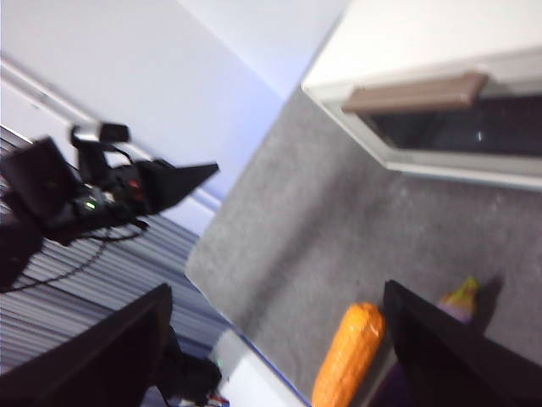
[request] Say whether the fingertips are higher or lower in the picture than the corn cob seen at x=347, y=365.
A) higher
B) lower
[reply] A)
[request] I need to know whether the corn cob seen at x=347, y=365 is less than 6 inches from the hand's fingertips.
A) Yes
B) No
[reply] B)
